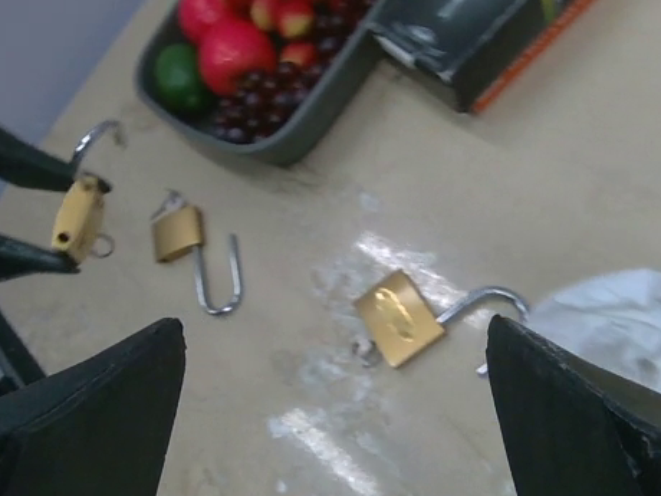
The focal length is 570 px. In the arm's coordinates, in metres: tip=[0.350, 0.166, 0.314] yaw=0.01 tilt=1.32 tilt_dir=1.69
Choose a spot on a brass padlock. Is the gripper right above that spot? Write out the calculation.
Brass padlock: at (403, 324)
Where the gripper would land: (511, 442)
Offset right in the image ≈ -0.069 m
Offset up in the image ≈ 0.091 m
Image right, in the arm's axes = (cos(yaw), sin(yaw)) = (cos(0.01), sin(0.01)) = (1.000, 0.010)
Image up, in the arm's axes = (-sin(yaw), cos(yaw)) = (-0.010, 1.000)
Move = offset right × image right + offset up × image up = -0.069 × (1.000, 0.010) + 0.091 × (-0.010, 1.000) = (-0.070, 0.090) m
Target = tip + move = (0.350, 0.166) + (-0.070, 0.090) = (0.280, 0.256) m
Length of the move = √((-0.070)² + 0.090²) = 0.114 m
Lined up (within 0.02 m)? 0.114 ≥ 0.02, so no
